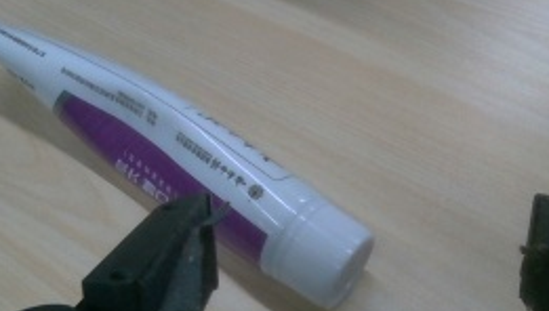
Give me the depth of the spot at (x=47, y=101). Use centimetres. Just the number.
18.5

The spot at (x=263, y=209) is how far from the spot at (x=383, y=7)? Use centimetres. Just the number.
15.8

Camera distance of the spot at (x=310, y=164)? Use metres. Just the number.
0.181

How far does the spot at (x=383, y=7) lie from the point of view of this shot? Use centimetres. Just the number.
24.4

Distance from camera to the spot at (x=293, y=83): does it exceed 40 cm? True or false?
false

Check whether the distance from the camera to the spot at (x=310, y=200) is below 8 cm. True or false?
false

